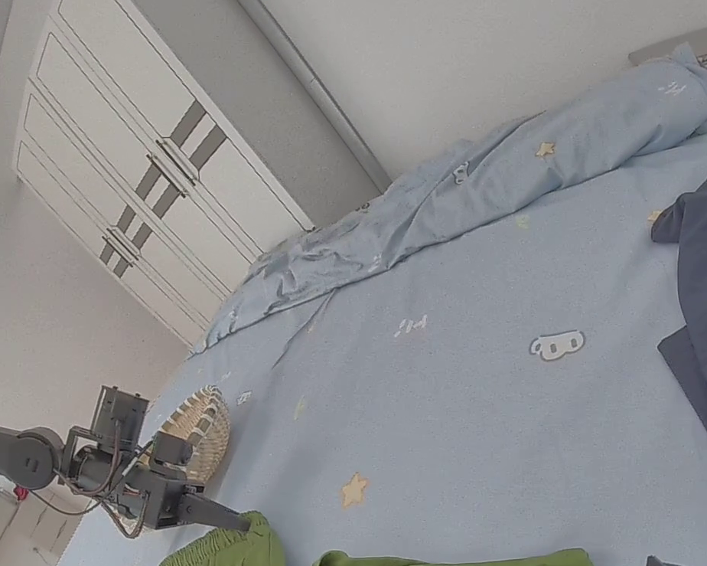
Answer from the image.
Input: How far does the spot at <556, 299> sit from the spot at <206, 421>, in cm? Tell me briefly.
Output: Roughly 49.7 centimeters in a straight line.
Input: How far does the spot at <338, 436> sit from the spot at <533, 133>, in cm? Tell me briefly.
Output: Roughly 59.5 centimeters in a straight line.
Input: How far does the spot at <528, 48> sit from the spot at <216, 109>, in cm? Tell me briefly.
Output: Roughly 111.8 centimeters in a straight line.
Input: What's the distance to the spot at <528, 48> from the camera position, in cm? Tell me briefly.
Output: 130.6 centimeters.
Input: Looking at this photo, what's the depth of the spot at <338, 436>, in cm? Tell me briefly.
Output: Its depth is about 43.7 centimeters.
